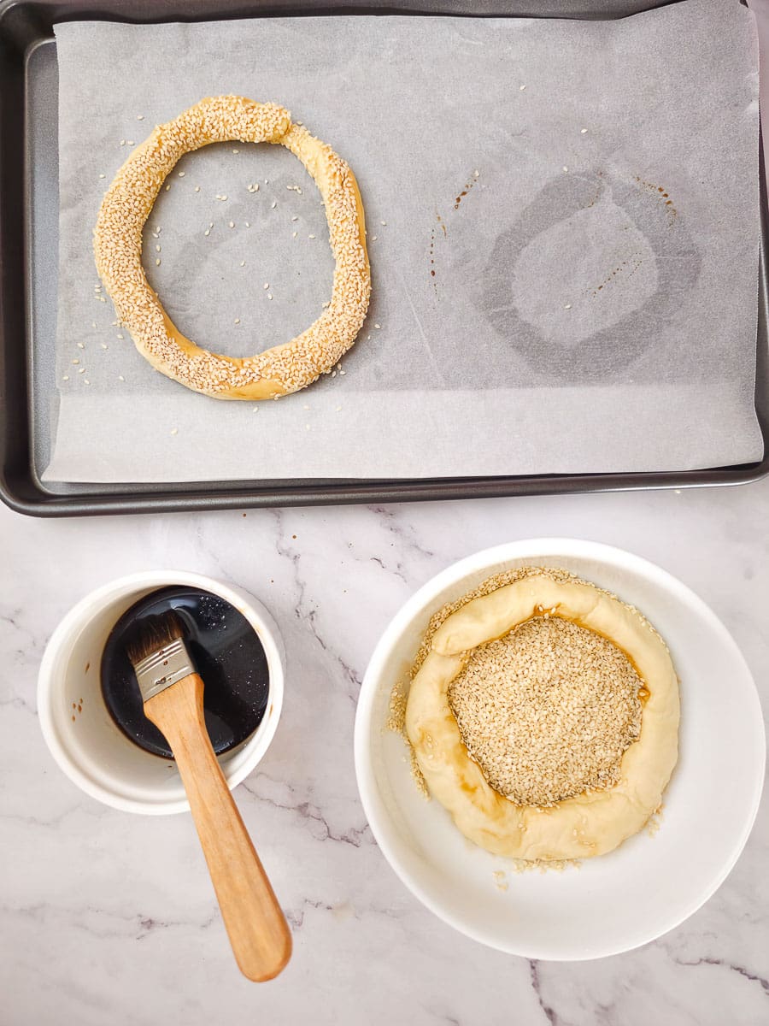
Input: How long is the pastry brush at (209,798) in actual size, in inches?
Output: 6.0in.
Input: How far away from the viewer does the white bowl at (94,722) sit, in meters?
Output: 0.472m.
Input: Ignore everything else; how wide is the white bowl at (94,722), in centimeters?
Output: 10.1cm.
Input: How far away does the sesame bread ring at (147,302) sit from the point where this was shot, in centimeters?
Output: 49.5cm.
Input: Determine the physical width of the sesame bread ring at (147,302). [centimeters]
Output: 12.5cm.
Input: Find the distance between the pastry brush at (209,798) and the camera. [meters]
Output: 0.431m.
